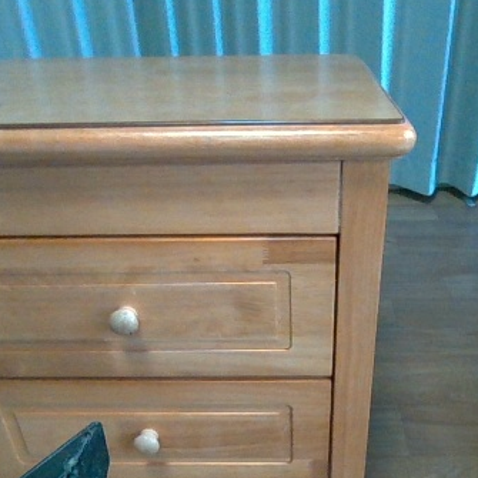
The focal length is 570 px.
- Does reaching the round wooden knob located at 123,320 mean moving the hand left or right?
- Left.
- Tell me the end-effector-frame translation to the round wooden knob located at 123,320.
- Left: 0.148 m; down: 0.182 m; forward: 0.341 m.
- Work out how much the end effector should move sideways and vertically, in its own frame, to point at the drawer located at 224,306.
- Left: 0.063 m; down: 0.178 m.
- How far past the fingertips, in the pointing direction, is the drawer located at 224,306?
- 0.358 m.
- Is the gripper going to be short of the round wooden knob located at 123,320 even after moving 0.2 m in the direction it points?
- Yes.
